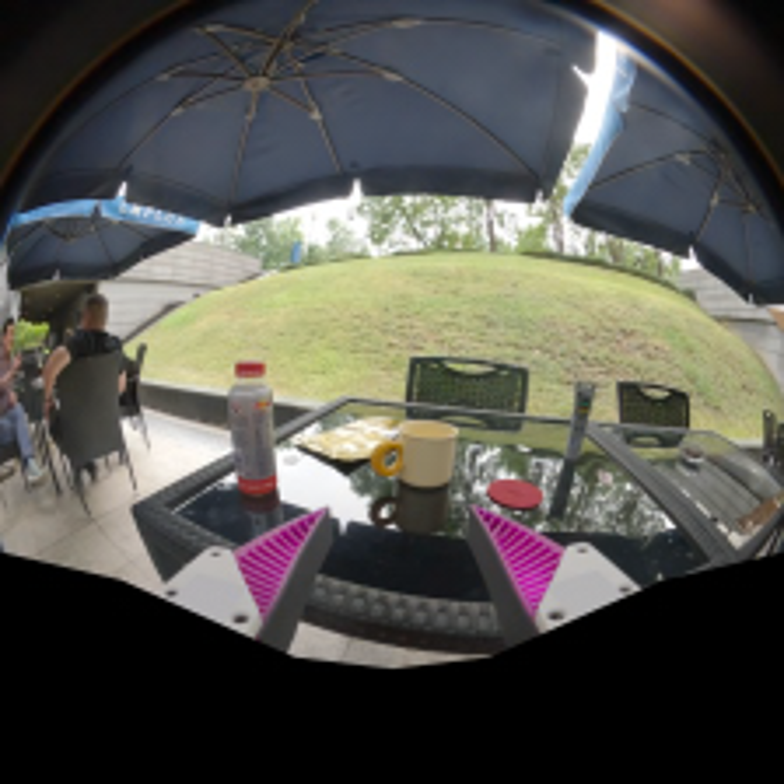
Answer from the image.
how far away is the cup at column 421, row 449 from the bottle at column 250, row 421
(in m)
0.229 meters

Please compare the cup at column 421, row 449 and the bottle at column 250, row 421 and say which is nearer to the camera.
The bottle

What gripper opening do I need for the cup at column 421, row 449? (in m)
0.112 meters

